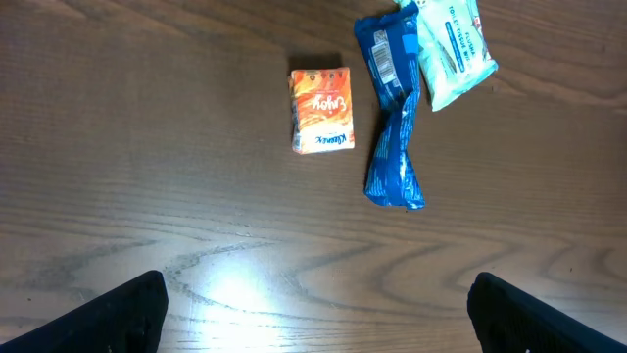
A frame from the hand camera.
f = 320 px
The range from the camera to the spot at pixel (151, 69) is 10.6 inches.
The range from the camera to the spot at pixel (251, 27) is 11.3 inches.
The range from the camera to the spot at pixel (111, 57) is 10.3 inches.
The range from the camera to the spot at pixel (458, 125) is 14.0 inches.
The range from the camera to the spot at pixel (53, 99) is 10.0 inches.
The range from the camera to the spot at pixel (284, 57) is 11.7 inches.
